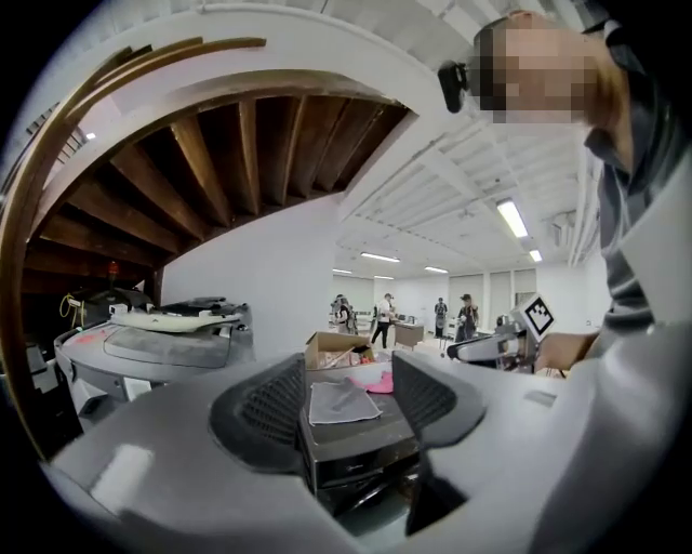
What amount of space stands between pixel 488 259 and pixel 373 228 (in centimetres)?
357.8

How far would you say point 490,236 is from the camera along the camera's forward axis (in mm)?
2603

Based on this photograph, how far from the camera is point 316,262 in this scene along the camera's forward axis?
5.748ft

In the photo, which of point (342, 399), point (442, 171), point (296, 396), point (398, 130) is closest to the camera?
point (296, 396)

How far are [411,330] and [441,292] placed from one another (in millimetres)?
1851

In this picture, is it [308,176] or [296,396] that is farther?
[308,176]

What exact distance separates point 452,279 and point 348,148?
5.543 m

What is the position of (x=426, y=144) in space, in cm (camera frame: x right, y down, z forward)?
(57.4, -96.6, 94.2)

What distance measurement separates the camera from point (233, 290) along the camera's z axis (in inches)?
51.82

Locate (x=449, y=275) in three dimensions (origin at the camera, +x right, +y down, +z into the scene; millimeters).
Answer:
(3409, 7, 5016)

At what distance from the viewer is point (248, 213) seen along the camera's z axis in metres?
1.362

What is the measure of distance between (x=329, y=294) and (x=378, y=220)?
1.689 meters

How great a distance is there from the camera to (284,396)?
9.0cm

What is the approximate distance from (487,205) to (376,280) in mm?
4212

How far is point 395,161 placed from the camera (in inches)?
46.16

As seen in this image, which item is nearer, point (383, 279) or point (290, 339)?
point (290, 339)

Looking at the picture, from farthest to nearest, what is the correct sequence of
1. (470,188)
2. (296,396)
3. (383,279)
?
1. (383,279)
2. (470,188)
3. (296,396)

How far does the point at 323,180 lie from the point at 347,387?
1739mm

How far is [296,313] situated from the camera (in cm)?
162.0

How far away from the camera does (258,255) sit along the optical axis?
1449mm

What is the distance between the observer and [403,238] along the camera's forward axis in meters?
3.351

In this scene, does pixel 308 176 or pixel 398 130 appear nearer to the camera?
pixel 398 130

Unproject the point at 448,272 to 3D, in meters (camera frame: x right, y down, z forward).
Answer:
(3.303, -0.101, 4.924)
